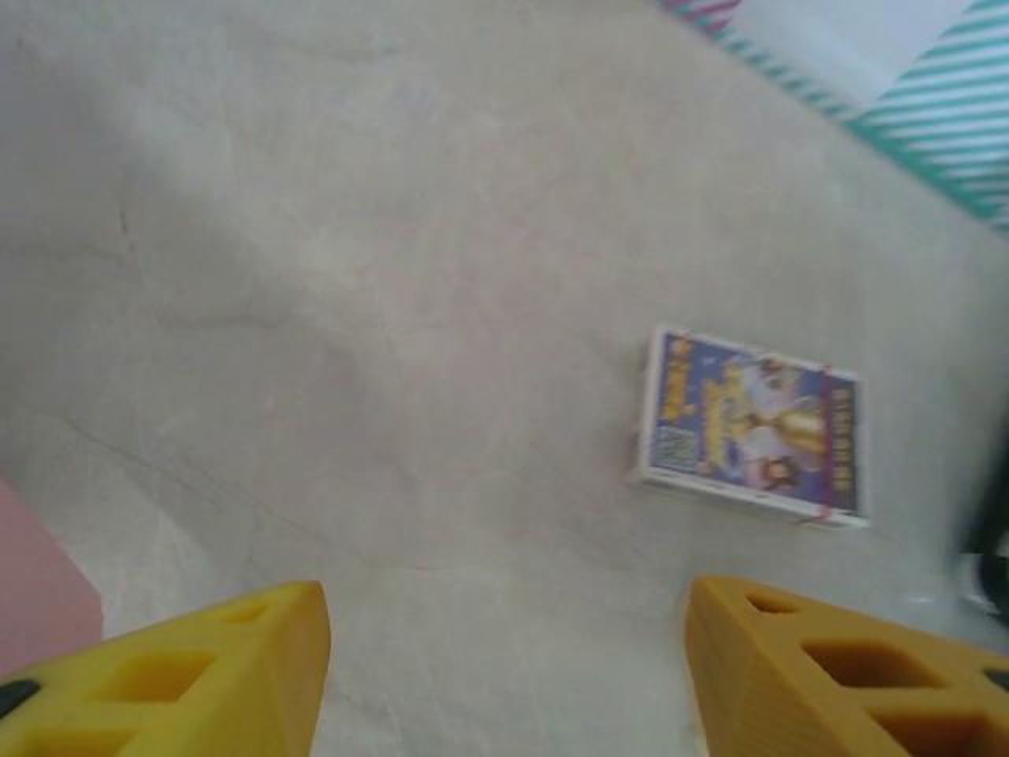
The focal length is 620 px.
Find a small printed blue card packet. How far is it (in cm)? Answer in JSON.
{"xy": [748, 428], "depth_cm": 22.6}
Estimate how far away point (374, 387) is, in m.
0.225
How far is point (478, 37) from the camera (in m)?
0.288
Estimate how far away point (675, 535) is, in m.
0.227
